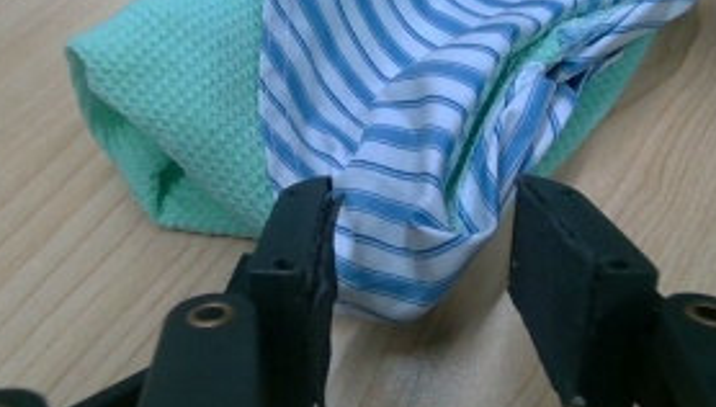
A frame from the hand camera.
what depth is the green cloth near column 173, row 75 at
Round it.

The depth is 14 cm.

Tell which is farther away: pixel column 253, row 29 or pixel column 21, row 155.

The farther one is pixel column 21, row 155.

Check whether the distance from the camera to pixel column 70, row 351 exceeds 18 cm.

No.

